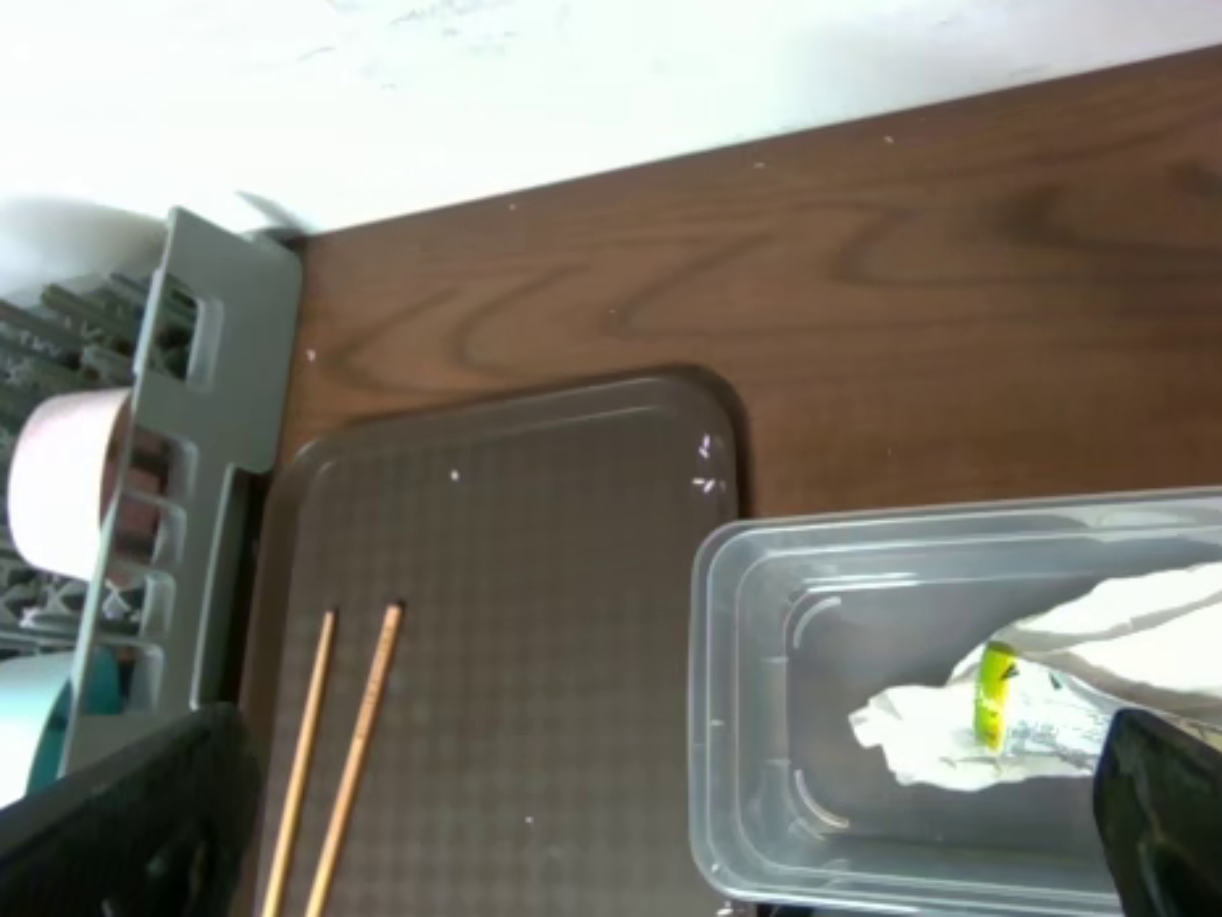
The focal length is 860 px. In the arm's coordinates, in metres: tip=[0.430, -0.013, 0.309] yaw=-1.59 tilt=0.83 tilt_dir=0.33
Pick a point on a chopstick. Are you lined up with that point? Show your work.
Chopstick: at (395, 613)
Where the gripper would land, going straight down: (915, 775)
Error right in the picture: about -0.278 m
Error up in the picture: about 0.083 m
Picture right, in the arm's axes = (cos(yaw), sin(yaw)) = (cos(-1.59), sin(-1.59)) = (-0.019, -1.000)
Picture up, in the arm's axes = (-sin(yaw), cos(yaw)) = (1.000, -0.019)
Move = error right * picture right + error up * picture up = -0.278 * (-0.019, -1.000) + 0.083 * (1.000, -0.019) = (0.088, 0.276) m
New position = tip + move = (0.430, -0.013) + (0.088, 0.276) = (0.518, 0.263) m
Length of the move = sqrt(0.088^2 + 0.276^2) = 0.290 m
Lined up (within 0.02 m)? 0.290 >= 0.02, so no
